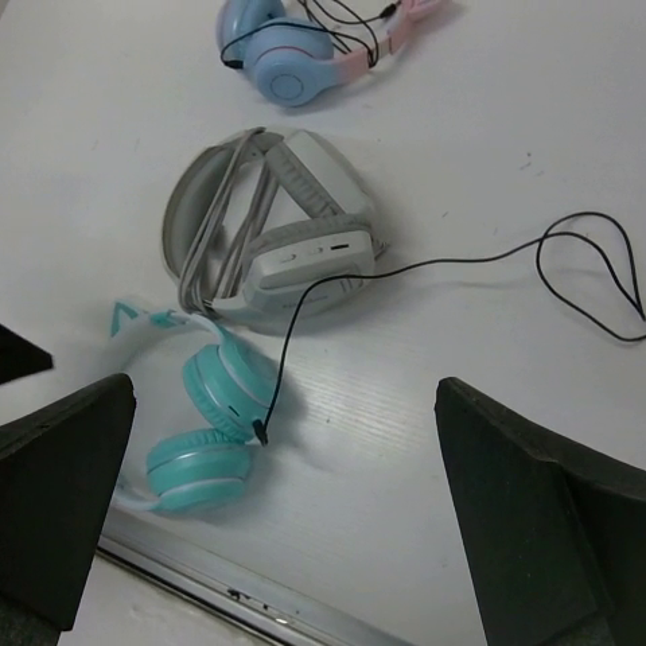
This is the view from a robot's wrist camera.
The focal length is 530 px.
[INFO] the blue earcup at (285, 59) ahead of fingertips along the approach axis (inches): 17
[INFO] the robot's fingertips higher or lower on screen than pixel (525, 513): higher
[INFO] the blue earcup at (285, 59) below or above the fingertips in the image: above
